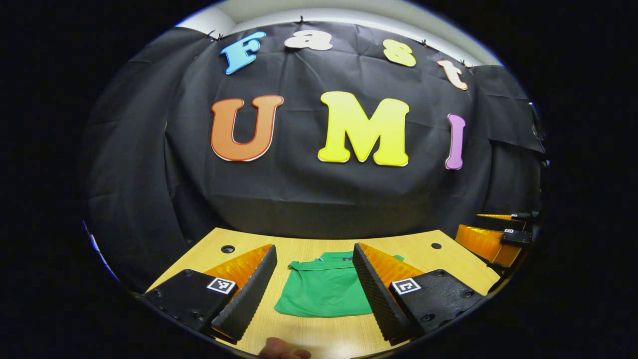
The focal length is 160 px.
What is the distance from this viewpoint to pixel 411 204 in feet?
1.837

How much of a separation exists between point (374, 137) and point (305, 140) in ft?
0.801

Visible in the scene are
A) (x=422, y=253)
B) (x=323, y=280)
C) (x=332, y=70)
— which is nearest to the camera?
(x=323, y=280)

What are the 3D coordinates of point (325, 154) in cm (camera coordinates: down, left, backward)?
(-10.9, -2.4, -53.7)

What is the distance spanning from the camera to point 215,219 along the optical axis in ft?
1.891

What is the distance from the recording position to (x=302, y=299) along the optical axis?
0.890 ft

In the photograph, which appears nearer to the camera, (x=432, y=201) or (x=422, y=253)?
(x=422, y=253)

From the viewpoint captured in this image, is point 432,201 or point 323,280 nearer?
point 323,280

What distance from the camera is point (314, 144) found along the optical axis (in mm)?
535

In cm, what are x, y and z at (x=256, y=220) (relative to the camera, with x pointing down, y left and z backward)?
(16.6, 23.9, -57.1)

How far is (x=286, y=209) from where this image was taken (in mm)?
560

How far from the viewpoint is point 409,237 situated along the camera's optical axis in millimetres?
565

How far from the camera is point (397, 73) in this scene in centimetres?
50.5

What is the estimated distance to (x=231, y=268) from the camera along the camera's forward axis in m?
0.085

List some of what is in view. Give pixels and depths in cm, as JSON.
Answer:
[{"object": "green shirt", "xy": [324, 291], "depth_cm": 30.1}, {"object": "black cloth wall", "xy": [319, 189], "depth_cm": 54.9}, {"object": "wooden table", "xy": [309, 249], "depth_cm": 50.8}]

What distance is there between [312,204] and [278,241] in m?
0.208

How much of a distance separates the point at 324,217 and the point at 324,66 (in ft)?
2.344

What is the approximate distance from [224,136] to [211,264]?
525mm
